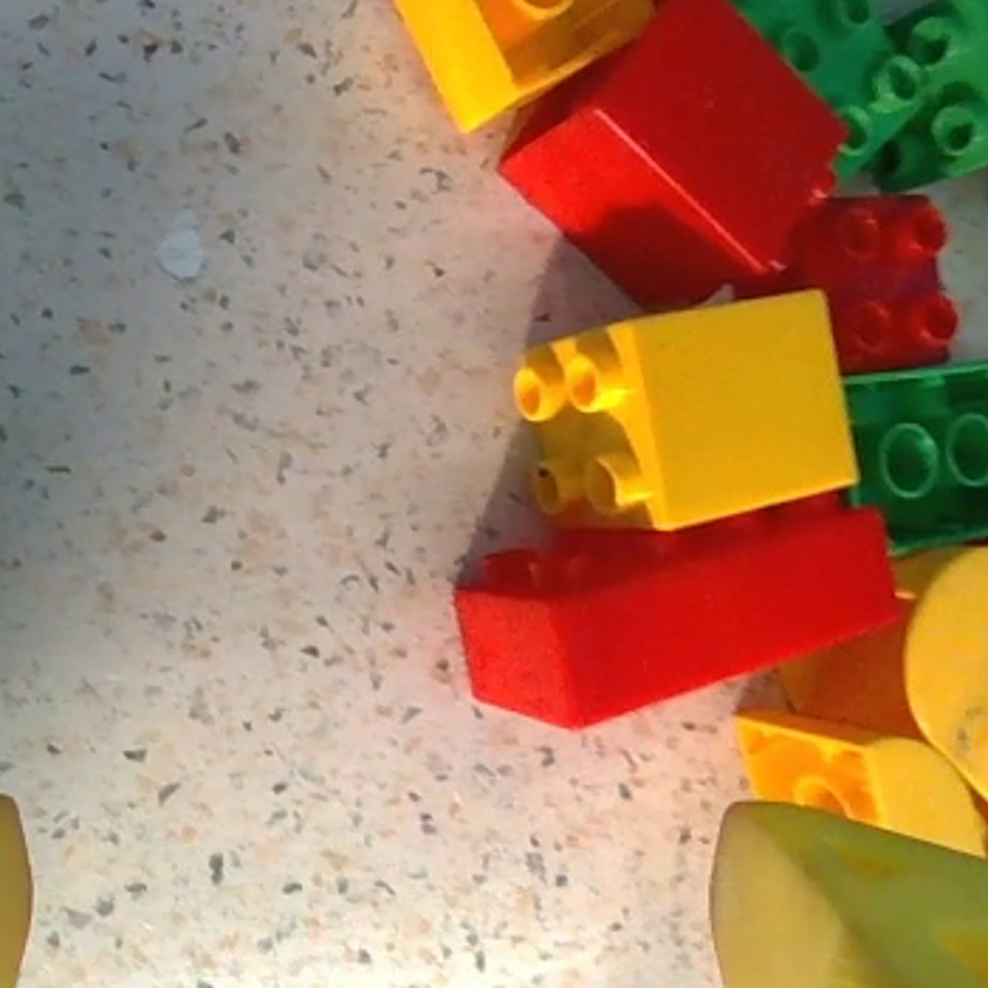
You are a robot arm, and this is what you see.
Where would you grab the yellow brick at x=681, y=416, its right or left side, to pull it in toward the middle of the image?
left

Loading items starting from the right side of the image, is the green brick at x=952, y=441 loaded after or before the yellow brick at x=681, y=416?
before

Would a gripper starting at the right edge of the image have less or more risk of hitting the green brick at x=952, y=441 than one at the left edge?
more

